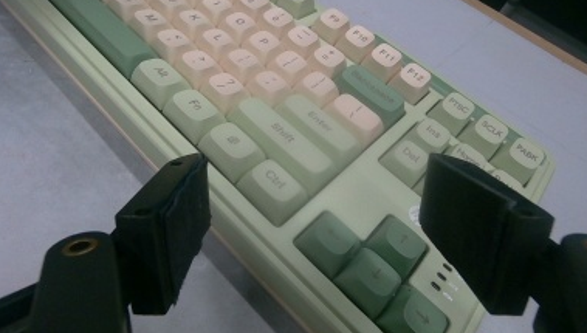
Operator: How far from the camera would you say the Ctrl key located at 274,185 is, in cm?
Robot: 12.5 cm
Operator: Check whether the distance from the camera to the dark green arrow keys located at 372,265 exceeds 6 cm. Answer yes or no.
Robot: yes
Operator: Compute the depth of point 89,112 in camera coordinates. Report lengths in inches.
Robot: 6.2 in
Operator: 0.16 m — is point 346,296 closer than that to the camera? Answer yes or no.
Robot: yes
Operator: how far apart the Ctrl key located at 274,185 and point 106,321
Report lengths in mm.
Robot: 81 mm
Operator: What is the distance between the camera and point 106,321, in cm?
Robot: 4.9 cm
